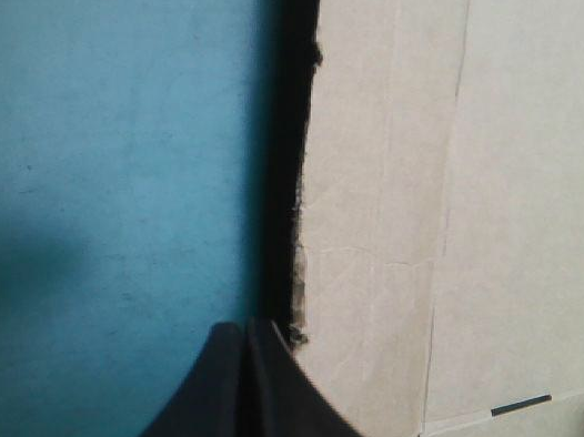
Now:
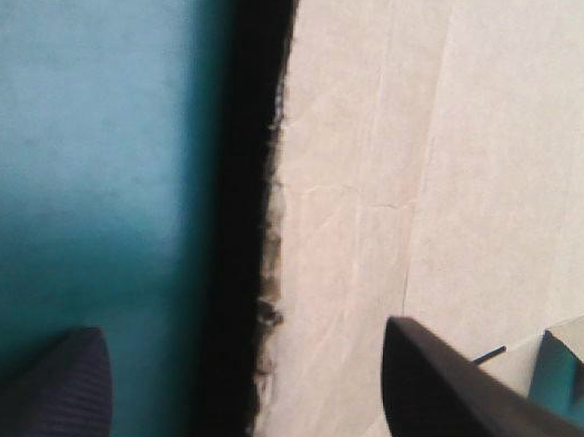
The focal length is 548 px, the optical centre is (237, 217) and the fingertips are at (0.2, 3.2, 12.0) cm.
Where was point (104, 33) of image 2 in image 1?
[186, 156]
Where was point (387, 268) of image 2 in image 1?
[405, 312]
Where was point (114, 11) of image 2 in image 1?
[192, 142]
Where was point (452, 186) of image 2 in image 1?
[472, 248]
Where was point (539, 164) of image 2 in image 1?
[571, 229]
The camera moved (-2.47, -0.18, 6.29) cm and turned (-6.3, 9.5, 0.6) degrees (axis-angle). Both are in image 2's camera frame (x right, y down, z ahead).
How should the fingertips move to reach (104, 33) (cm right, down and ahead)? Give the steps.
In image 1: (186, 156)
Lens distortion: small
Corrected for the turn = (186, 156) rotated by (6.3, -9.5, -0.6) degrees = (89, 92)
Parallax in y = 92 − 33 = 59 px
Pixels from centre = 92 − 217 = -125 px
Depth = (focal length × move down − pixels from centre × move ahead) ÷ parallax = (548 × (-0.18) − (-125) × 6.29) ÷ 59 = (-98.64 − (-786.25)) ÷ 59 = 687.61 ÷ 59 = 11.7 cm
Right of the camera = (x − centre x) × depth ÷ focal length = (104 − 237) × 11.7 ÷ 548 = -2.8 cm
Down from the camera = (y − centre y) × depth ÷ focal length = (33 − 217) × 11.7 ÷ 548 = -3.9 cm
From the fingertips = (right, down, depth) − fingertips = (-2.8, -3.9, 11.7) − (0.2, 3.2, 12.0) = (-3.0, -7.1, -0.3) cm
If I closed now, would that point be between the fingertips? no
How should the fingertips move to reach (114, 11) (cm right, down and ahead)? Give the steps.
In image 1: (192, 142)
Lens distortion: small
Corrected for the turn = (192, 142) rotated by (6.3, -9.5, -0.6) degrees = (95, 77)
Parallax in y = 77 − 11 = 66 px
Pixels from centre = 77 − 217 = -140 px
Depth = (focal length × move down − pixels from centre × move ahead) ÷ parallax = (548 × (-0.18) − (-140) × 6.29) ÷ 66 = (-98.64 − (-880.6)) ÷ 66 = 781.96 ÷ 66 = 11.8 cm
Right of the camera = (x − centre x) × depth ÷ focal length = (114 − 237) × 11.8 ÷ 548 = -2.6 cm
Down from the camera = (y − centre y) × depth ÷ focal length = (11 − 217) × 11.8 ÷ 548 = -4.4 cm
From the fingertips = (right, down, depth) − fingertips = (-2.6, -4.4, 11.8) − (0.2, 3.2, 12.0) = (-2.8, -7.6, -0.2) cm
If I closed now, would that point be between the fingertips? no
